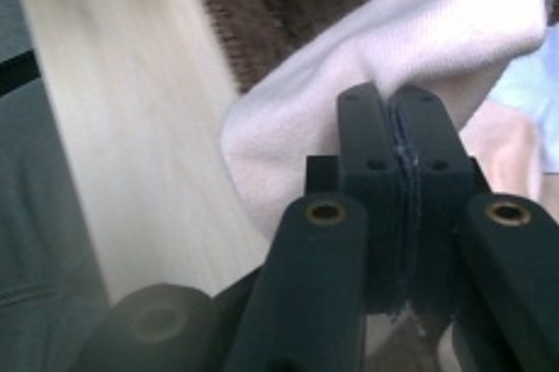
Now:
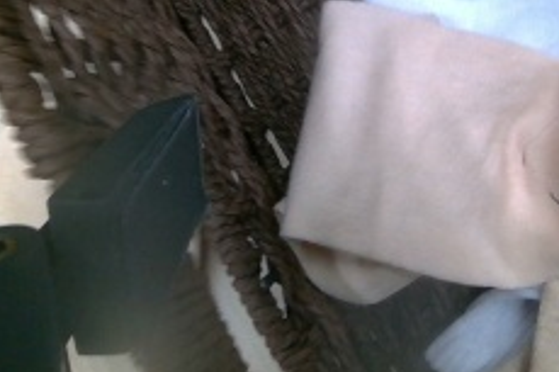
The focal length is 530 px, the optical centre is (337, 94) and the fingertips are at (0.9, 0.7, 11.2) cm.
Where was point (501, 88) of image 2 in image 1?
[488, 128]
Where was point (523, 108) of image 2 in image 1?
[502, 141]
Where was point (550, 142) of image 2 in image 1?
[518, 163]
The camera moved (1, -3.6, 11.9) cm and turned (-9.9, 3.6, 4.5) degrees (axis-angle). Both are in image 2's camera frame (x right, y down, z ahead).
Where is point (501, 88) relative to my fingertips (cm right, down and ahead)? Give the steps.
In image 1: (488, 128)
Lens distortion: small
Without the rotation = (488, 128) rotated by (9.9, -3.6, -4.5) degrees = (452, 26)
Parallax in y = 26 - 88 = -62 px
Pixels from centre = 26 - 94 = -68 px
Depth = (focal length × move down - pixels from centre × move ahead) / parallax = (530 × (-3.6) - (-68) × 11.9) / (-62) = (-1908 - (-809.2)) / (-62) = -1098.8 / (-62) = 17.7 cm
Right of the camera = (x - centre x) × depth / focal length = (501 - 337) × 17.7 / 530 = 5.5 cm
Down from the camera = (y - centre y) × depth / focal length = (88 - 94) × 17.7 / 530 = -0.2 cm
Offset = (right, down, depth) - fingertips = (5.5, -0.2, 17.7) - (0.9, 0.7, 11.2) = (4.6, -0.9, 6.5) cm
Would the fingertips close on that exact spot? no
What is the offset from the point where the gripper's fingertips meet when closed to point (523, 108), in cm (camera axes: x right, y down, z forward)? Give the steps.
In image 1: (502, 141)
Lens distortion: small
Without the rotation = (502, 141) rotated by (9.9, -3.6, -4.5) degrees = (466, 38)
Parallax in y = 38 - 108 = -70 px
Pixels from centre = 38 - 94 = -56 px
Depth = (focal length × move down - pixels from centre × move ahead) / parallax = (530 × (-3.6) - (-56) × 11.9) / (-70) = (-1908 - (-666.4)) / (-70) = -1241.6 / (-70) = 17.7 cm
Right of the camera = (x - centre x) × depth / focal length = (523 - 337) × 17.7 / 530 = 6.2 cm
Down from the camera = (y - centre y) × depth / focal length = (108 - 94) × 17.7 / 530 = 0.5 cm
Offset = (right, down, depth) - fingertips = (6.2, 0.5, 17.7) - (0.9, 0.7, 11.2) = (5.3, -0.2, 6.5) cm
Would the fingertips close on that exact spot? no
